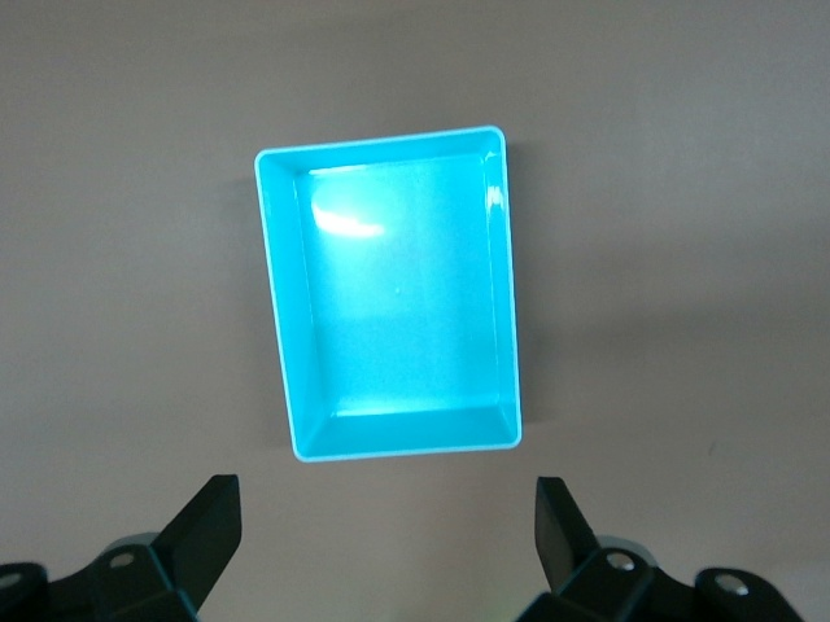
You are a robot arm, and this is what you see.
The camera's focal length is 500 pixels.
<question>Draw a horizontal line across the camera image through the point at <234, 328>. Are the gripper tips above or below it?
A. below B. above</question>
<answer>A. below</answer>
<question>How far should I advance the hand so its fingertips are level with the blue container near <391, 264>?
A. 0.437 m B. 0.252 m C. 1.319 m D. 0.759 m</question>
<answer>A. 0.437 m</answer>
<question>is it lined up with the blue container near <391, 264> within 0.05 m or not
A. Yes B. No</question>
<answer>B. No</answer>
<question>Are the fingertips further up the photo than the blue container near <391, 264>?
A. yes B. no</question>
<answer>B. no</answer>
